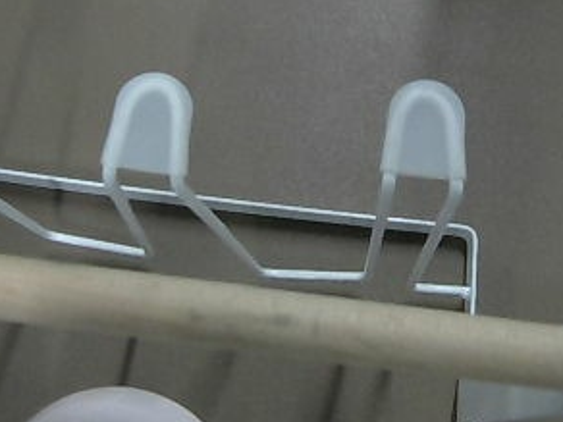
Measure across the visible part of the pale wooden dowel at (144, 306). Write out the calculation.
True span: about 1.3 cm
Edge pixels: (141, 336), (149, 273)
Span in pixels = sqrt((149 - 141)^2 + (336 - 273)^2) = 64 px
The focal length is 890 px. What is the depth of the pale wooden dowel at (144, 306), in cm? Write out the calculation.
Depth = focal length * true span / span in pixels = 890 * 1.3 / 64 = 18.1 cm
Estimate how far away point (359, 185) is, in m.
0.379
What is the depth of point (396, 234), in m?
0.374
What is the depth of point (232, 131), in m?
0.385
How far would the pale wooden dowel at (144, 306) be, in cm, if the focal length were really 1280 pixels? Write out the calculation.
Depth = focal length * true span / span in pixels = 1280 * 1.3 / 64 = 26.0 cm
